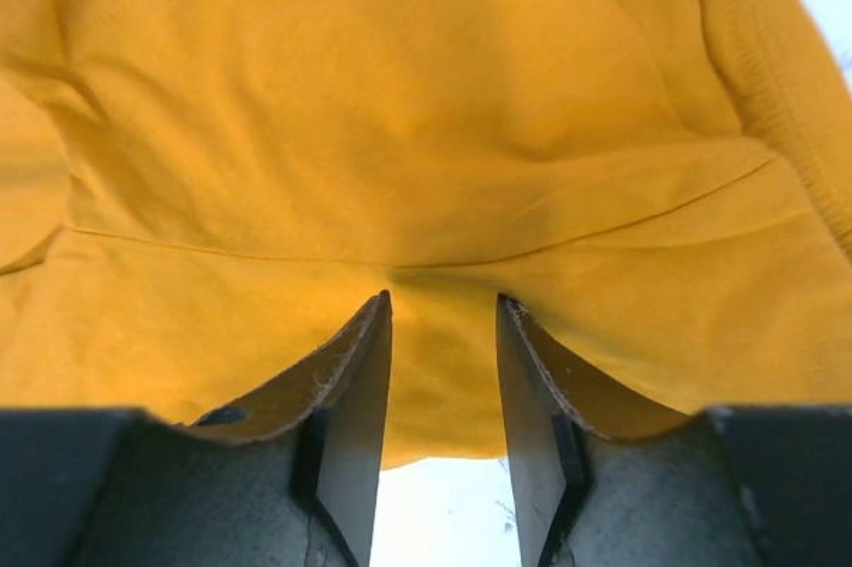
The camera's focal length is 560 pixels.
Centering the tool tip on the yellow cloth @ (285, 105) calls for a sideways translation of 4.8 cm to the left.
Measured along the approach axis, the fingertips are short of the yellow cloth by 5.8 cm.
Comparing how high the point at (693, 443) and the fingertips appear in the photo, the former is lower.
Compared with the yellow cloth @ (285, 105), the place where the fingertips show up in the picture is lower.
